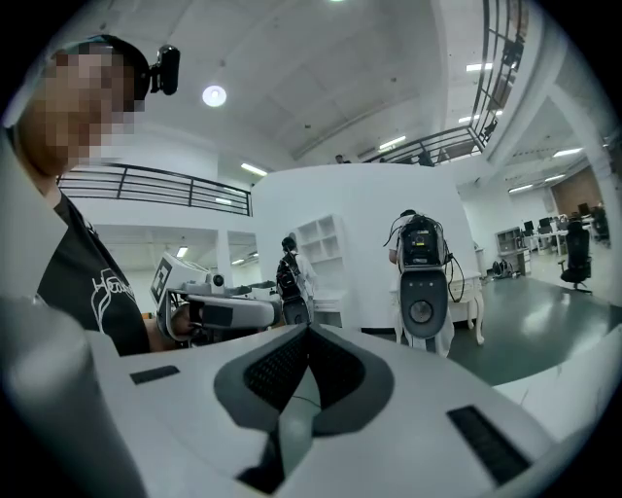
1. Going by depth from the camera, is the point at 330,125 the nearer one relative to the point at 230,269?
No
2. I'd like the distance from the camera to the point at 340,177.
2.19 metres
3. i need the depth for the point at 369,216
1.97 metres
4. Work out which of the point at 362,282 and the point at 183,191 is closer to the camera.
The point at 362,282
5. Estimate the distance between the camera and the point at 394,136.
4.51 metres
6. How far off is the point at 230,269 from the point at 369,216?
2.67 metres
